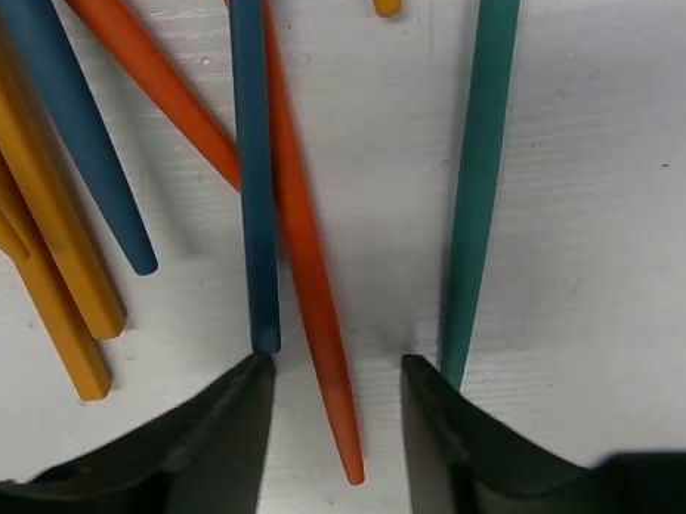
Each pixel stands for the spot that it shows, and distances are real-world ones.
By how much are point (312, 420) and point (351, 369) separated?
2.0cm

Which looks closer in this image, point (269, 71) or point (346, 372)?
point (269, 71)

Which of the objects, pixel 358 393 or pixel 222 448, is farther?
pixel 358 393

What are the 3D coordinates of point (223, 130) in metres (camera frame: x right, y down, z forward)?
(-0.024, -0.026, 0.122)

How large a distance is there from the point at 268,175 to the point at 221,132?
0.044 feet

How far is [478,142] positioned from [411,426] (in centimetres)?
6.0

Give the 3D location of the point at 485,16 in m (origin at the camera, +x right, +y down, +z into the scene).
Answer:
(0.027, -0.046, 0.112)

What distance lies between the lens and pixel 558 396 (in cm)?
15.8

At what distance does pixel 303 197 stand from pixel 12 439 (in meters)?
0.11

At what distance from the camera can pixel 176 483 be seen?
0.229 feet

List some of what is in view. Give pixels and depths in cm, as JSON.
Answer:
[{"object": "blue handle", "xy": [252, 158], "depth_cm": 11.5}, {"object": "red-orange handle", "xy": [312, 305], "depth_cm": 13.4}]

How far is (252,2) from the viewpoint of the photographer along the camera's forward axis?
0.10m

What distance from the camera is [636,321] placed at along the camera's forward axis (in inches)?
5.84

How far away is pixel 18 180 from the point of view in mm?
114

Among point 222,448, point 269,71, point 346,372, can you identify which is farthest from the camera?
point 346,372

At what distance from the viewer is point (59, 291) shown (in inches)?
5.13

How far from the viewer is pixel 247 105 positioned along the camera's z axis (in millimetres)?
111

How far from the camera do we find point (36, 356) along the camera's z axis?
14.3 cm
